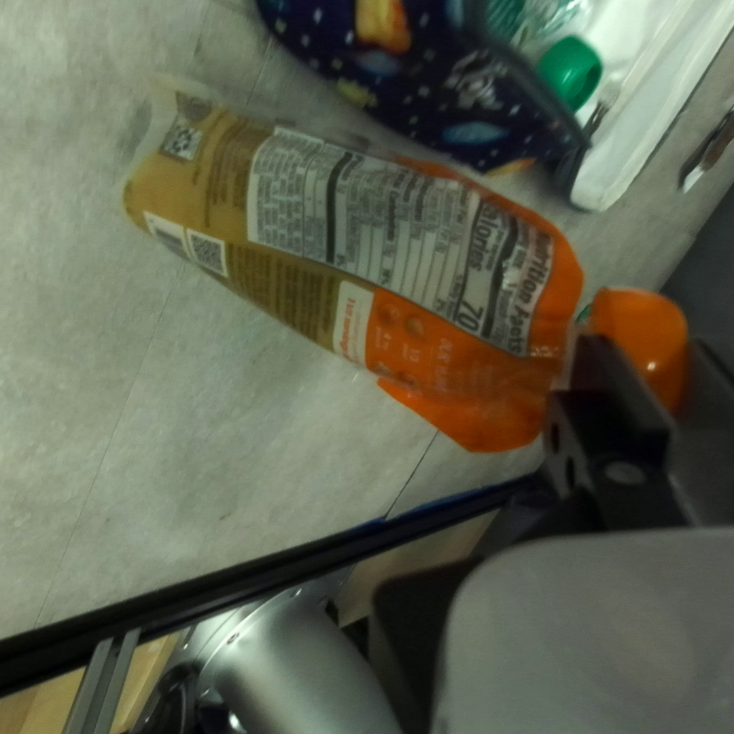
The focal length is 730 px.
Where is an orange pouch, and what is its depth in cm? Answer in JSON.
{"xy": [413, 271], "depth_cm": 16.9}
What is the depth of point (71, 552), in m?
0.355
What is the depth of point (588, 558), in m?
0.080
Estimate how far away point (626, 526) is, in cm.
10.3
